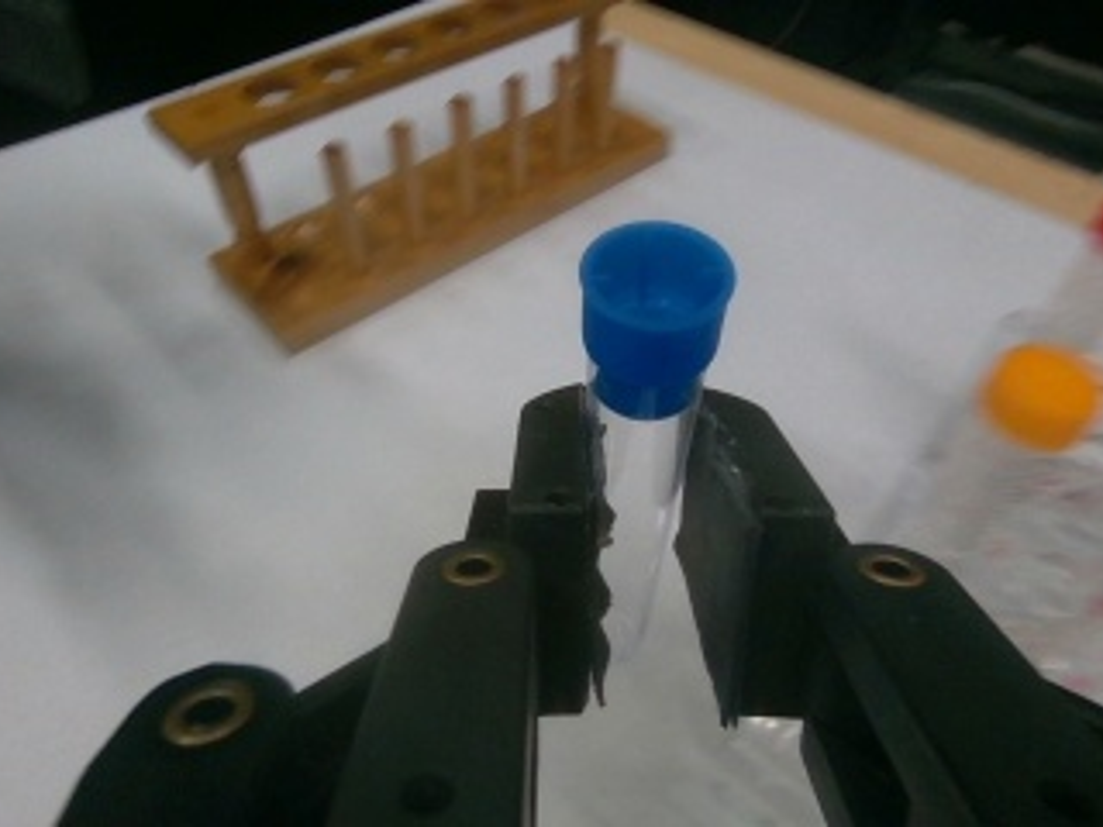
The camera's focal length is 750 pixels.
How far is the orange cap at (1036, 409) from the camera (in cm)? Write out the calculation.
True size ≈ 2.1 cm
Edge pixels: (1019, 443), (1066, 351)
Size in pixels = √((1066 - 1019)² + (443 - 351)²) = 103 px
Depth = focal length · true size / size in pixels = 750 · 2.1 / 103 = 15.3 cm
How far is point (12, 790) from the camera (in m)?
0.206
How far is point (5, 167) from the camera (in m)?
0.406
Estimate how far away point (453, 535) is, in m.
0.262
